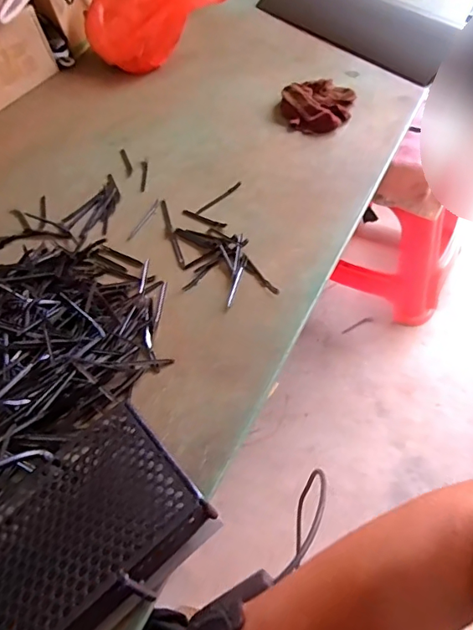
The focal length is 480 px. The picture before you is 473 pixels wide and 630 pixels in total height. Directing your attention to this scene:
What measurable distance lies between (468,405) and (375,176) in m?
0.616

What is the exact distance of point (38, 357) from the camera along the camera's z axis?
0.609 meters

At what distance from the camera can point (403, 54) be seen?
1.252 metres

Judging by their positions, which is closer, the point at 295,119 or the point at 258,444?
the point at 295,119

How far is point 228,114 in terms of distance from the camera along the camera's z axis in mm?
977

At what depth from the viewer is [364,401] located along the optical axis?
3.832ft

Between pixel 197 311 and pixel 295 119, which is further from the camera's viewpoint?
pixel 295 119

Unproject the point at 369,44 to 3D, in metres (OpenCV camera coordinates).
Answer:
(0.366, -0.745, 1.277)

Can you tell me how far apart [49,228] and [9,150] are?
0.942 ft

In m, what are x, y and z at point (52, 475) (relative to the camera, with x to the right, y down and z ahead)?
(-0.178, 0.155, 0.490)

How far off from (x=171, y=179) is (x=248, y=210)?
0.179 metres

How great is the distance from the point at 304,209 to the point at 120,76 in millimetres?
693

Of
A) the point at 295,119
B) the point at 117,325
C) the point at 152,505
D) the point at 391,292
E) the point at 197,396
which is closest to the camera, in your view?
the point at 152,505

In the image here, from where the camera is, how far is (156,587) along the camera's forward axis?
0.467 m

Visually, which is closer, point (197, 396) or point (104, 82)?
point (197, 396)

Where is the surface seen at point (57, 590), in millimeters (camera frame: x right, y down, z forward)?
(-148, 228, 424)

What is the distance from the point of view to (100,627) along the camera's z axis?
0.446 metres

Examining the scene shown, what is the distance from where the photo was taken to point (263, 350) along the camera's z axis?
61.8cm

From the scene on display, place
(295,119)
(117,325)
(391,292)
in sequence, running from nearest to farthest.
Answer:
1. (117,325)
2. (295,119)
3. (391,292)

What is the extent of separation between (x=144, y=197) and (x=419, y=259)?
64.4 centimetres

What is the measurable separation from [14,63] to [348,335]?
105.2cm

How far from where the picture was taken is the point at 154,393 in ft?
2.035

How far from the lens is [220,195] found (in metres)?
0.823
